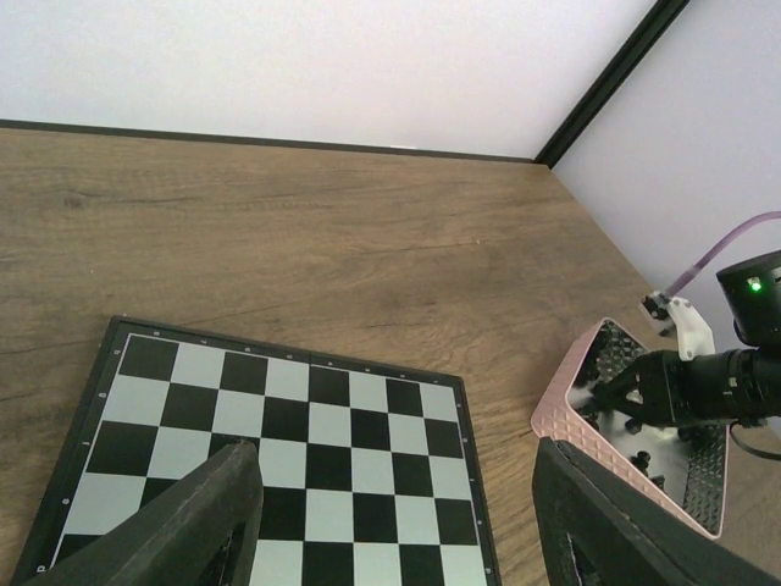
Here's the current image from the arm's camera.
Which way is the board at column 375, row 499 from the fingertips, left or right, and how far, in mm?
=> left by 15
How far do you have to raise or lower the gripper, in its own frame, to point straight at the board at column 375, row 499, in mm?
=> down by 191
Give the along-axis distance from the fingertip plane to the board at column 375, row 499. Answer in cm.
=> 16.5
